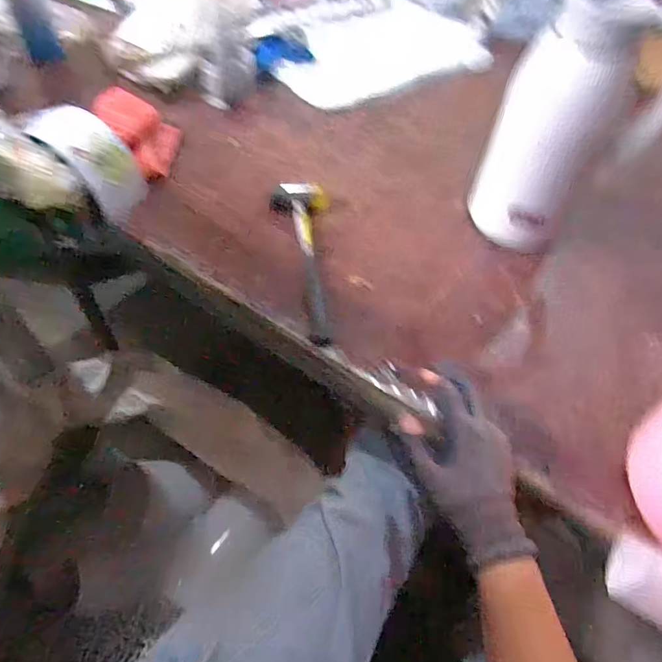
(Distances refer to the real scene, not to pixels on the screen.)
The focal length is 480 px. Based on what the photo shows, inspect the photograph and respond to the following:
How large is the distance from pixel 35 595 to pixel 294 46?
42.70 inches

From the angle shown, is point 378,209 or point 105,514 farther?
point 105,514

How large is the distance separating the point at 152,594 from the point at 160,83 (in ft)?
3.001

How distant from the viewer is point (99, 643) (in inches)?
31.54

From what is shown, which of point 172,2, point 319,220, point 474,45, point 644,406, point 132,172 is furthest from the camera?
point 474,45

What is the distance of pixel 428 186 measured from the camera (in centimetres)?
78.4

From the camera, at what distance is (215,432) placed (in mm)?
900

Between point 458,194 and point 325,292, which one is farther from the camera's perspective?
point 458,194

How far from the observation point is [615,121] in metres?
0.571

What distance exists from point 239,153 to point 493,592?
70.3 cm

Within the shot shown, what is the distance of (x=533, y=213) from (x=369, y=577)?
19.77 inches

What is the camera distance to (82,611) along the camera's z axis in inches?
31.96

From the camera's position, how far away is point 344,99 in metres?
0.899

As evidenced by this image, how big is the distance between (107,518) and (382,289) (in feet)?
2.225

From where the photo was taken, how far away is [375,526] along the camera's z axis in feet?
1.654

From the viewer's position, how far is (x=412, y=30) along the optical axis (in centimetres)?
113.7

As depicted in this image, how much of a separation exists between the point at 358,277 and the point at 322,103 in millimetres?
433

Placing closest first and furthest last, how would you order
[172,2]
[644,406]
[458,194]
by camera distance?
1. [644,406]
2. [458,194]
3. [172,2]

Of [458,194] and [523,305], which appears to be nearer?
[523,305]

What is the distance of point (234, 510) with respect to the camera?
924 millimetres

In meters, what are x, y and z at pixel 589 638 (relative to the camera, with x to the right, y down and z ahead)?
(0.392, 0.466, 0.686)

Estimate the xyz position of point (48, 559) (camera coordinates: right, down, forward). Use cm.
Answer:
(-48.3, 39.3, 81.2)

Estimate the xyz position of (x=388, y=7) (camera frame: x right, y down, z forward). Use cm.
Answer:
(14.0, -77.3, 118.3)
